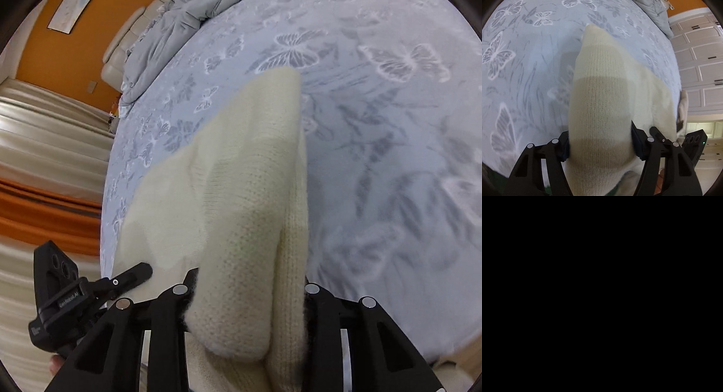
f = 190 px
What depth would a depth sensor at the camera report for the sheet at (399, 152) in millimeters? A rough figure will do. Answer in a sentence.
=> Along the camera's viewing axis, the sheet at (399, 152) is 116 millimeters out.
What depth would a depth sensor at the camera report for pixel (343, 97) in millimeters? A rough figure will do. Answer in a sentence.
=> Along the camera's viewing axis, pixel (343, 97) is 160 millimeters out.
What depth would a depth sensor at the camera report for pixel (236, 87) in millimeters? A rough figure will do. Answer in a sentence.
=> Along the camera's viewing axis, pixel (236, 87) is 276 millimeters out.
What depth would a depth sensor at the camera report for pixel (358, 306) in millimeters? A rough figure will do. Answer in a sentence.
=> Along the camera's viewing axis, pixel (358, 306) is 64 millimeters out.
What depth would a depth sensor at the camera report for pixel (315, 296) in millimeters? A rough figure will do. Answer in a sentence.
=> Along the camera's viewing axis, pixel (315, 296) is 71 millimeters out.
